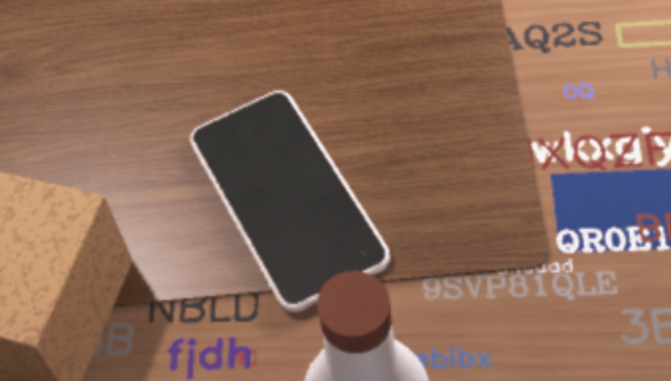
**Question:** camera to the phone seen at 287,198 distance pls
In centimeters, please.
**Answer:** 79.5 centimetres.

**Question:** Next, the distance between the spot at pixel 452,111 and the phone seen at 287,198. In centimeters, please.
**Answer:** 13.0 centimetres.

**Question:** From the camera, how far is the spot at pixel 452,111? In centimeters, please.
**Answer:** 83.1 centimetres.

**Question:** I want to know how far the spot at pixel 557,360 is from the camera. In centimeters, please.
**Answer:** 73.4 centimetres.

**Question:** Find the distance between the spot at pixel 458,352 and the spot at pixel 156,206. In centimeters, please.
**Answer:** 22.2 centimetres.

